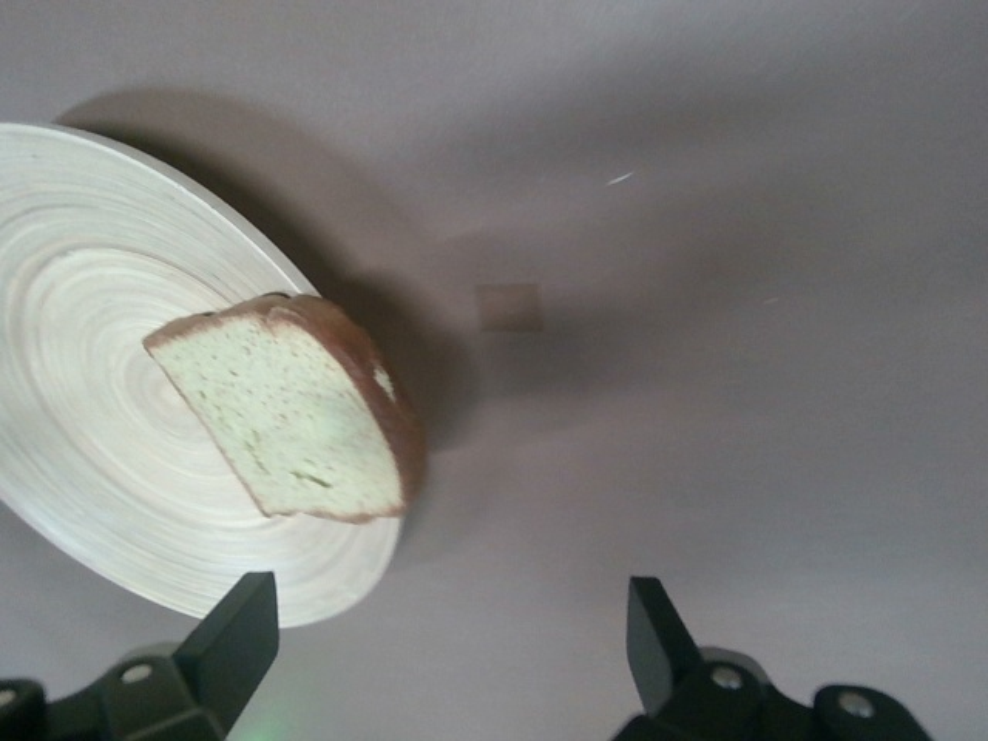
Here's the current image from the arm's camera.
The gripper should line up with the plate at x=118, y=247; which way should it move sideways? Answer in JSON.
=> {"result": "left"}
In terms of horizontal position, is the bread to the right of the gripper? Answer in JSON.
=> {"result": false}
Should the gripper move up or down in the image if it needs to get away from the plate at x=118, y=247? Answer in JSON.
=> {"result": "down"}
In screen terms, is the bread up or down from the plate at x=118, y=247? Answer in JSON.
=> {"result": "down"}
